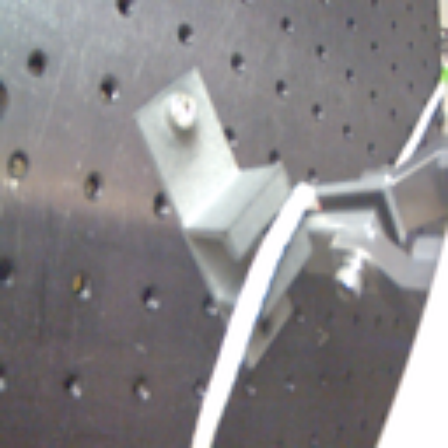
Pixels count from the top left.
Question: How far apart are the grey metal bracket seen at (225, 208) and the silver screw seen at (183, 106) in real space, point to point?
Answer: ~29 mm.

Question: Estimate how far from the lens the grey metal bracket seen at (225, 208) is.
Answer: ~116 mm.

